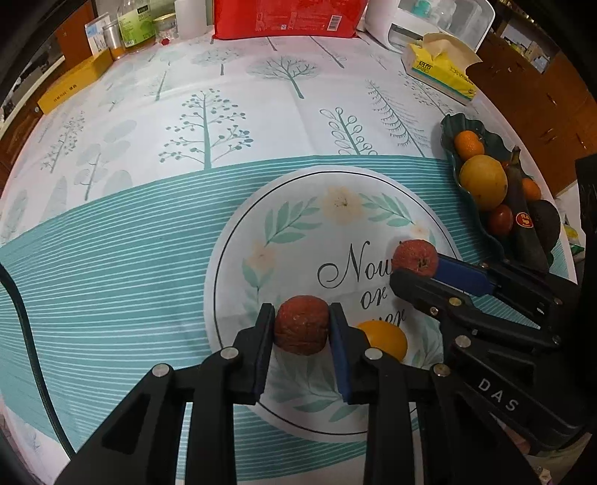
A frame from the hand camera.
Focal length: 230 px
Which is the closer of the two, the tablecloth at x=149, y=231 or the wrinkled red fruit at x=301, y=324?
wrinkled red fruit
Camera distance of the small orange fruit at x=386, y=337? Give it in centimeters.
11.0
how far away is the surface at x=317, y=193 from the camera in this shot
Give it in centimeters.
16.4
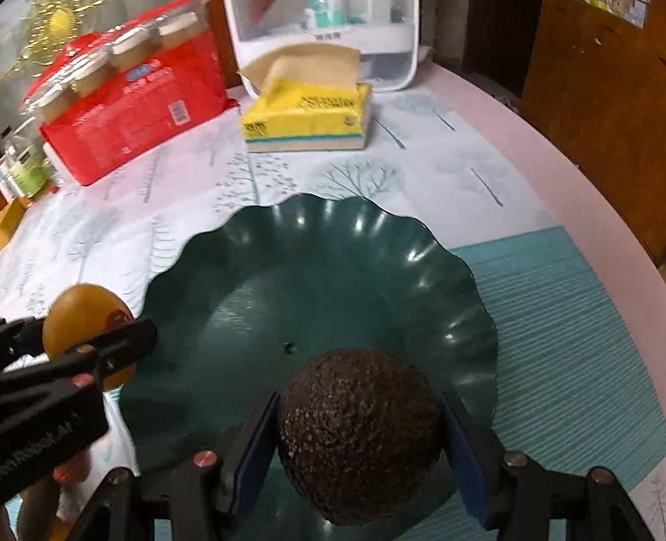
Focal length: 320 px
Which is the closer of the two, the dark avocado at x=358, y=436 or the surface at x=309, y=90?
dark avocado at x=358, y=436
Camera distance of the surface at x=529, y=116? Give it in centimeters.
157.9
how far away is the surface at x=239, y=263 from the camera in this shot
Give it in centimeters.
23.2
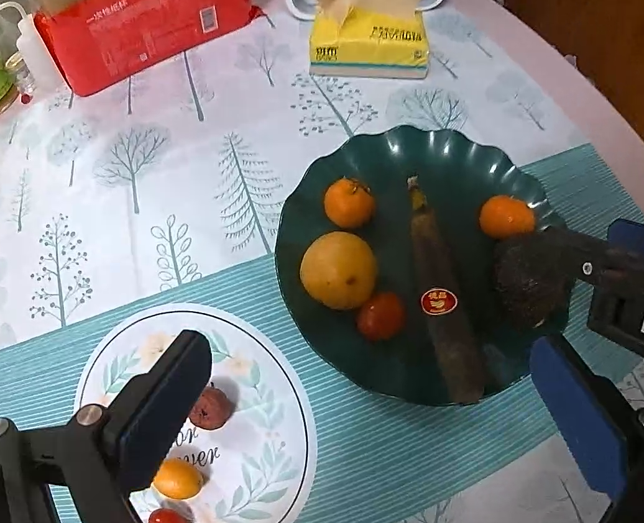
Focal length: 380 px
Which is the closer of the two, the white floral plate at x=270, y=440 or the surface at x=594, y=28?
white floral plate at x=270, y=440
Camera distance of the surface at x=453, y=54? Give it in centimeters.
42.2
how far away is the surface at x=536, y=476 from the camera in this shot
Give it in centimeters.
22.1
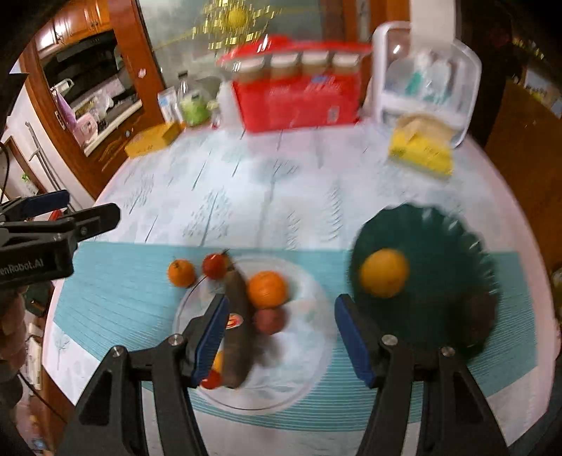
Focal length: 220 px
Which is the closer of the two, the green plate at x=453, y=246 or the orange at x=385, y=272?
orange
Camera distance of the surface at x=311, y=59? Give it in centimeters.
31.8
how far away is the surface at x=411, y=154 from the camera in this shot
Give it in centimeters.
32.4
